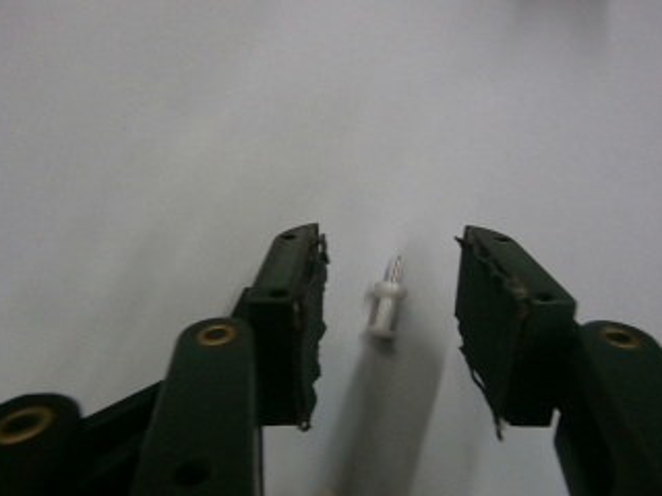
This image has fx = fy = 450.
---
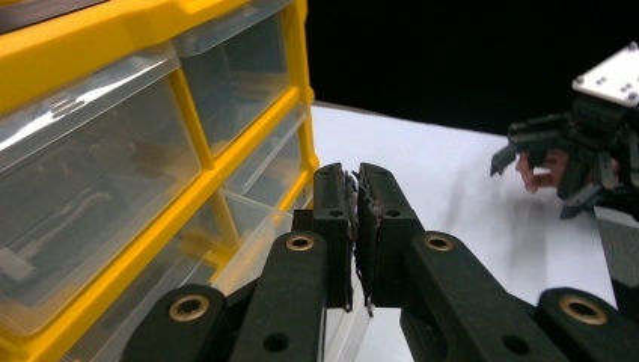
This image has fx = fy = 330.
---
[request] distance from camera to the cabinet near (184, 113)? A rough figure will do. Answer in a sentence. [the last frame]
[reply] The z-distance from the camera to the cabinet near (184, 113) is 18 cm.
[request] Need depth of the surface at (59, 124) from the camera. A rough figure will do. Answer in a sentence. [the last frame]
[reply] The depth of the surface at (59, 124) is 11 cm.
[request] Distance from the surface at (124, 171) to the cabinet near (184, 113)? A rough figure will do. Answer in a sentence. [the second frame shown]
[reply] The cabinet near (184, 113) and the surface at (124, 171) sit about 4 cm from each other.
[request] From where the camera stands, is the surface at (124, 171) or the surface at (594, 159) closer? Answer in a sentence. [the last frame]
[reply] In the depth comparison of the surface at (124, 171) and the surface at (594, 159), the closer one is the surface at (124, 171).
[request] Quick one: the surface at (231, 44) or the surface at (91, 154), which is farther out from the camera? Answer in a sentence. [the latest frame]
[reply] Seen from the camera, of the surface at (91, 154) and the surface at (231, 44) the further one is the surface at (231, 44).
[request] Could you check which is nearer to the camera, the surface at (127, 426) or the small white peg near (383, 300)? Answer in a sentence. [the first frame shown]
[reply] For the surface at (127, 426) versus the small white peg near (383, 300), closer to the camera is the surface at (127, 426).
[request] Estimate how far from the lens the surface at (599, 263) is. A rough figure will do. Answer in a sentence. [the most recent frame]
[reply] The distance between the lens and the surface at (599, 263) is 38 cm.
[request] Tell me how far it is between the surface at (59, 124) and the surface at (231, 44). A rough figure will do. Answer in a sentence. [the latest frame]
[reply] The estimated distance from the surface at (231, 44) to the surface at (59, 124) is 12 cm.
